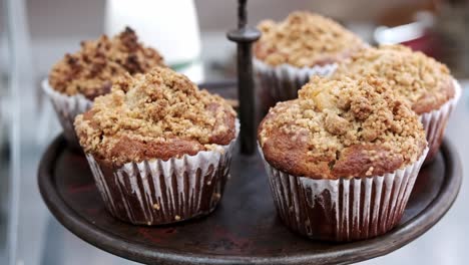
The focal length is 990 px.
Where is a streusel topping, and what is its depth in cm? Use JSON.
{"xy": [341, 128], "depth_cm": 43.2}
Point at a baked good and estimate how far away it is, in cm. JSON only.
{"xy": [342, 157], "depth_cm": 42.8}
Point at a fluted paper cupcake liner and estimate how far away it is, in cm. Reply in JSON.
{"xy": [343, 202], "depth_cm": 43.8}
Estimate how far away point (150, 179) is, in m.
0.456
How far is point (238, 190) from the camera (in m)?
0.497
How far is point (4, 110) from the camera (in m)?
0.586
